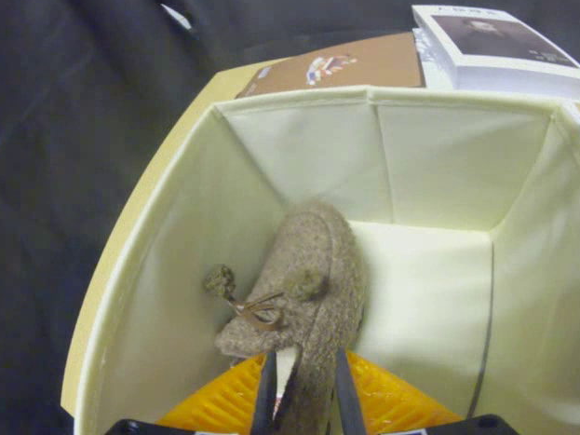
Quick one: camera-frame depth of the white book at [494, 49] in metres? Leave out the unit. 0.210
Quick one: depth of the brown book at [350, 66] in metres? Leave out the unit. 0.325
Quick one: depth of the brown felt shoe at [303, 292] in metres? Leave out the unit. 0.157
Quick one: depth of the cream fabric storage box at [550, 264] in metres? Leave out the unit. 0.101
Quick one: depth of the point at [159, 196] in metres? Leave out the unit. 0.135
